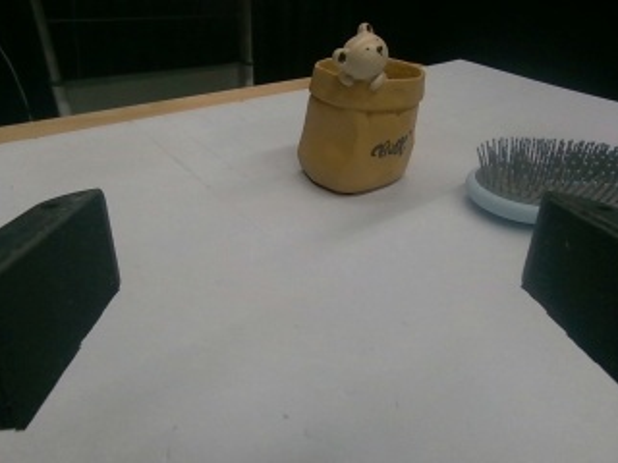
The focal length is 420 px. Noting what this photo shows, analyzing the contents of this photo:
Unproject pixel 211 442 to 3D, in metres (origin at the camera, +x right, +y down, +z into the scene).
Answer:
(-0.034, 0.073, 0.144)

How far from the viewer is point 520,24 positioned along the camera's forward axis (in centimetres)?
125.0

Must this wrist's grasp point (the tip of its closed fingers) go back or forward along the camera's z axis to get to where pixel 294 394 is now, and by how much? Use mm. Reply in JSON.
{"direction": "forward", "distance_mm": 54}

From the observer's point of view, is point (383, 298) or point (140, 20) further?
point (140, 20)

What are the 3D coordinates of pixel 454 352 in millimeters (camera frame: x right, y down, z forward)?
(64, 53, 184)

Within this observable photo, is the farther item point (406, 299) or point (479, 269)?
point (479, 269)

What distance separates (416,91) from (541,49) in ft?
3.915

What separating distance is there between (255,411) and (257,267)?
84 mm

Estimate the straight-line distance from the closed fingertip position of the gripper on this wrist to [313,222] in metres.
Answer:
0.154

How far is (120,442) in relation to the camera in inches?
5.56

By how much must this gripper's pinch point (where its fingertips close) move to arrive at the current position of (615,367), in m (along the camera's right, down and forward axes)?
(0.048, 0.027, -0.038)

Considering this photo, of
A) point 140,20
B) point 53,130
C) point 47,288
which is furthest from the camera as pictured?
point 140,20

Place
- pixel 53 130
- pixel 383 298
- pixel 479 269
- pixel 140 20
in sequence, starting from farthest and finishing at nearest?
pixel 140 20, pixel 53 130, pixel 479 269, pixel 383 298

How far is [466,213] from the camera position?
28.4 centimetres

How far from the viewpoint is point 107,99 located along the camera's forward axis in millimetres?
1565

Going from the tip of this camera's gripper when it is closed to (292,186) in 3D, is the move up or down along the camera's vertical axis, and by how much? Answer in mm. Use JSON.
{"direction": "up", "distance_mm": 28}

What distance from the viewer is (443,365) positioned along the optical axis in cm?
17.8

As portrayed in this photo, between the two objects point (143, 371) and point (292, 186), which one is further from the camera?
point (292, 186)

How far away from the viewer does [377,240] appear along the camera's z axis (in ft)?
0.822

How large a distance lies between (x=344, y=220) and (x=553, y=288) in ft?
0.615

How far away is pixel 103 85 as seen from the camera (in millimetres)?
1537

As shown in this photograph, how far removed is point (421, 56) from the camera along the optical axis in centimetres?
156.9

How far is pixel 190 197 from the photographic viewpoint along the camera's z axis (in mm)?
278

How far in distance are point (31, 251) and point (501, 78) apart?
0.652 meters

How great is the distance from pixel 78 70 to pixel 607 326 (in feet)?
5.703

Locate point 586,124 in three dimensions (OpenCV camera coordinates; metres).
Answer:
(0.296, -0.115, 0.452)

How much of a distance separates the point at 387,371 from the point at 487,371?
1.69 inches
